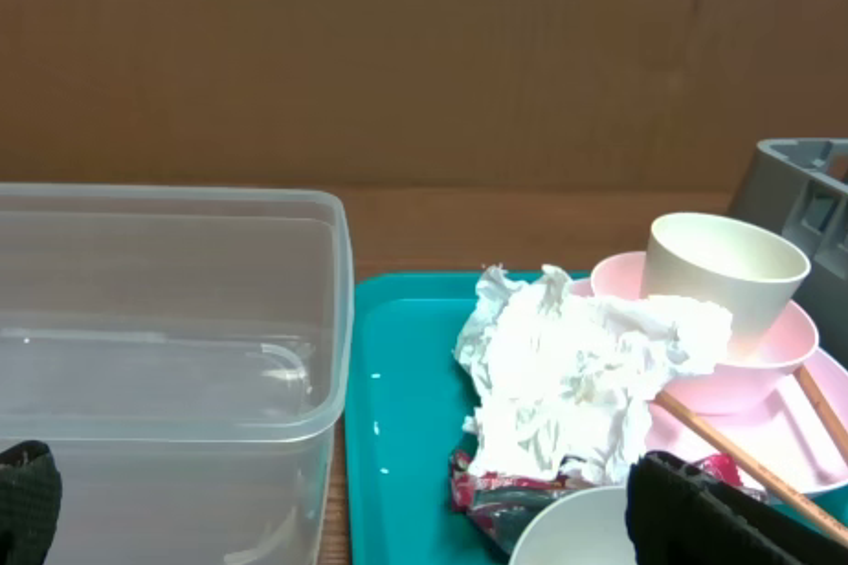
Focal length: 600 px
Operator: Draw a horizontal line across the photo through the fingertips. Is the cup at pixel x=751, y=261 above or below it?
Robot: above
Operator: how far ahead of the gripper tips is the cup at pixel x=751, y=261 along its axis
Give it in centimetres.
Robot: 22.1 centimetres
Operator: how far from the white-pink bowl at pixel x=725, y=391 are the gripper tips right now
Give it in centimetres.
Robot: 28.5 centimetres
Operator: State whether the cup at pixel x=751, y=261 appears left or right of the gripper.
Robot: right
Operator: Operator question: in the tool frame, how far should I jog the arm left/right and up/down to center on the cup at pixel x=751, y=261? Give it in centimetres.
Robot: 22.2 centimetres right, 6.9 centimetres down
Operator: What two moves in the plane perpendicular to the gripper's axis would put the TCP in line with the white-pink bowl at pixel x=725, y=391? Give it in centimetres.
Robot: 19.4 centimetres right, 11.9 centimetres down
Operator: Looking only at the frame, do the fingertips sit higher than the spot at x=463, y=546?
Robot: yes
